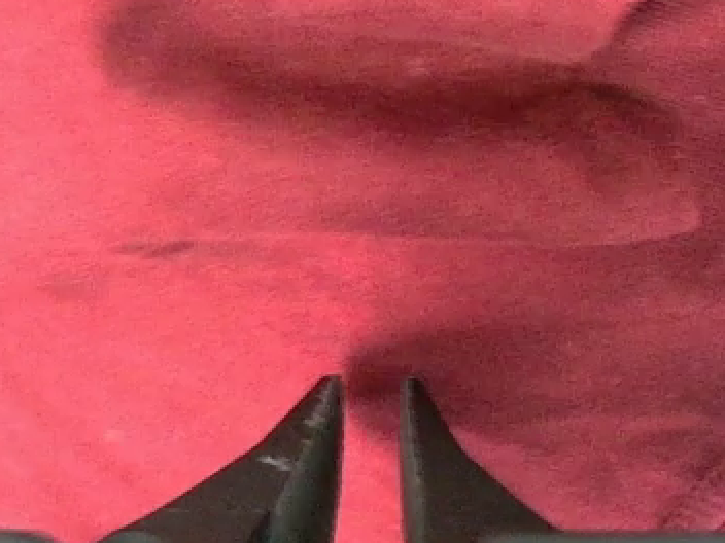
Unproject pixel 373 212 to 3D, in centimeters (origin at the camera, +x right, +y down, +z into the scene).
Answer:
(0.2, -0.9, 12.0)

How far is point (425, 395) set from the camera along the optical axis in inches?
5.18

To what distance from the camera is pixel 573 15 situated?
10.1 centimetres

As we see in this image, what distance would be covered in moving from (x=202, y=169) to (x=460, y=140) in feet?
0.129

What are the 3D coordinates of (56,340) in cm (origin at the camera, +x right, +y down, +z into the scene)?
(-6.1, 1.4, 16.5)

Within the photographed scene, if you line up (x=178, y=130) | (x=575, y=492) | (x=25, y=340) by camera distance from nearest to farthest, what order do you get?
1. (x=178, y=130)
2. (x=575, y=492)
3. (x=25, y=340)

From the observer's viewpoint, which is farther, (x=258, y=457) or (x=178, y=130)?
(x=178, y=130)

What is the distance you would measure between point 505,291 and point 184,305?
0.059 meters

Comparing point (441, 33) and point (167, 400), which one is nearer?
point (441, 33)

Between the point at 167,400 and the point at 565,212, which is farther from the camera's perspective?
the point at 167,400

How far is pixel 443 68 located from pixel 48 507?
14.8cm

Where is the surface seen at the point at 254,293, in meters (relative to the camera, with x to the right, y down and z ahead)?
(-0.019, 0.004, 0.142)

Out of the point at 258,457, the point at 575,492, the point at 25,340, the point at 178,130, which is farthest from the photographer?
the point at 25,340

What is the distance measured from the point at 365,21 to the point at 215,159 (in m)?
0.032

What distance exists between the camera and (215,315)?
14.8cm

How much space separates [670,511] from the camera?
140 millimetres

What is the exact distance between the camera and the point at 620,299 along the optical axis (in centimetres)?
12.2

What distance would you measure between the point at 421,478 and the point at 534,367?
0.044 meters

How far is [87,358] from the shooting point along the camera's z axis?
165 millimetres

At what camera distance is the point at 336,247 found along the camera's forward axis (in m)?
0.130

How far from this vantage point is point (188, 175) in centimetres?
12.6

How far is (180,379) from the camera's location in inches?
6.27
